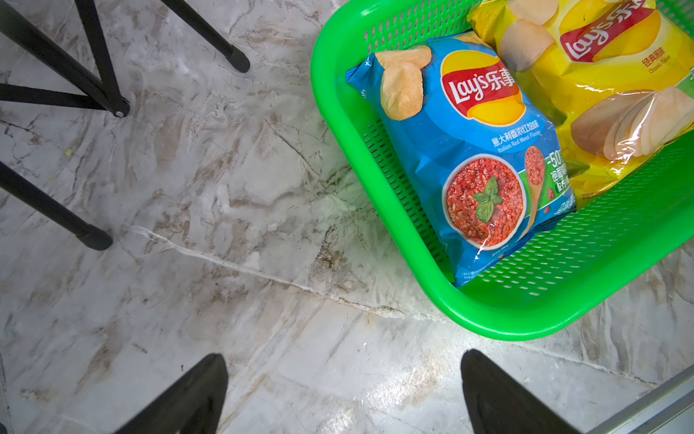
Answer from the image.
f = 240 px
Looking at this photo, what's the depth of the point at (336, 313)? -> 24.2 cm
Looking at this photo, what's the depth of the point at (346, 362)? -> 23.4 cm
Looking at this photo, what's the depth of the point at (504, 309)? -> 15.9 cm
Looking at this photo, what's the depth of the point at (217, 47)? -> 25.0 cm
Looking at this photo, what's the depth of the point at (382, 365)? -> 23.4 cm
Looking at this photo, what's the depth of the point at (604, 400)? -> 23.3 cm
